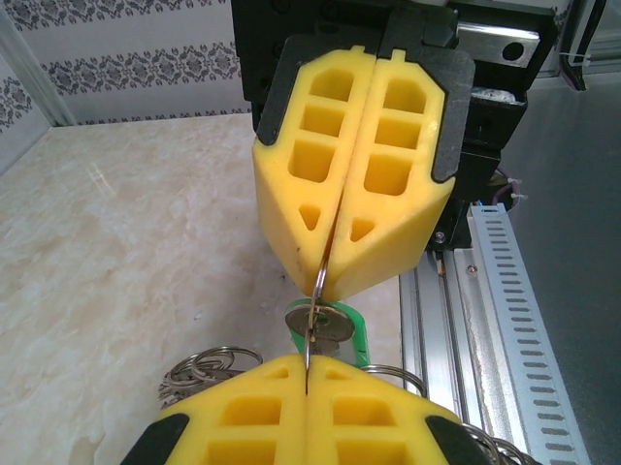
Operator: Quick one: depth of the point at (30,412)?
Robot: 36.7 cm
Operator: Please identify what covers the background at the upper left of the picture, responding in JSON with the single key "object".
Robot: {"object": "wall with dark ornamental bands"}
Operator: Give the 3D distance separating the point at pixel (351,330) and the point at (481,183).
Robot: 8.6 cm
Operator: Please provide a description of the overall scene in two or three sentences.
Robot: Two yellow grippers with black mounts face each other above a pale, marbled surface, with thin metal rings between their tips. A round metal piece and a bright green item are visible near the point where they meet, and further metal rings lie close by. Metal rails and a light slotted strip run along the right side, and a patterned wall is visible in the background.
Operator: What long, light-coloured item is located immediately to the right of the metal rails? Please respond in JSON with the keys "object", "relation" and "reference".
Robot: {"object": "slotted strip", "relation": "next to", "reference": "metal rails"}
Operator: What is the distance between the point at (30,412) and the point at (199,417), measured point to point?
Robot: 41.7 cm
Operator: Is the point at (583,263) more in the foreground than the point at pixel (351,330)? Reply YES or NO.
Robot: NO
